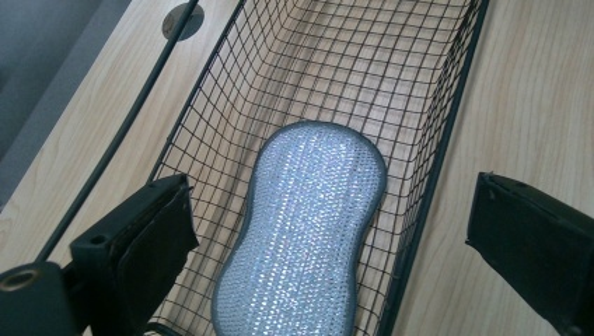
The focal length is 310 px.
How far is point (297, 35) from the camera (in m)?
0.280
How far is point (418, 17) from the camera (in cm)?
25.6
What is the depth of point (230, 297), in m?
0.200
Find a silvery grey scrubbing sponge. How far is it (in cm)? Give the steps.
Position in the image: (308, 231)
Edge pixels: (244, 222), (360, 249)
Size in pixels = sqrt((360 - 244)^2 + (249 - 222)^2) = 119 px
Actual size: about 8.2 cm
Depth = focal length * actual size / size in pixels = 310 * 8.2 / 119 = 21.4 cm
